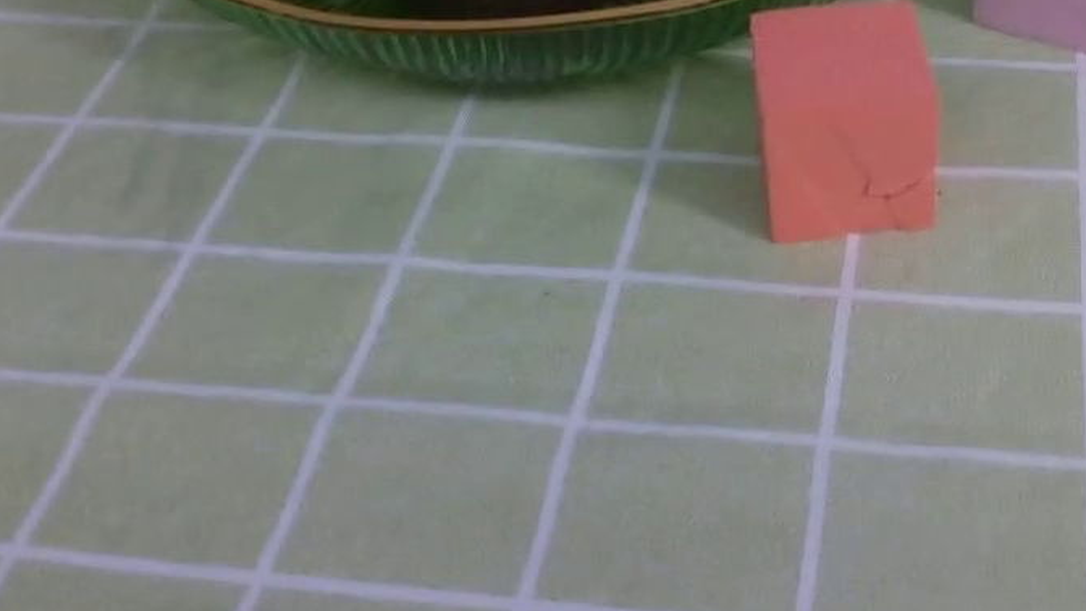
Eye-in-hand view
| the red cube breadth | 3.6 cm |
| the red cube z distance from camera | 29.2 cm |
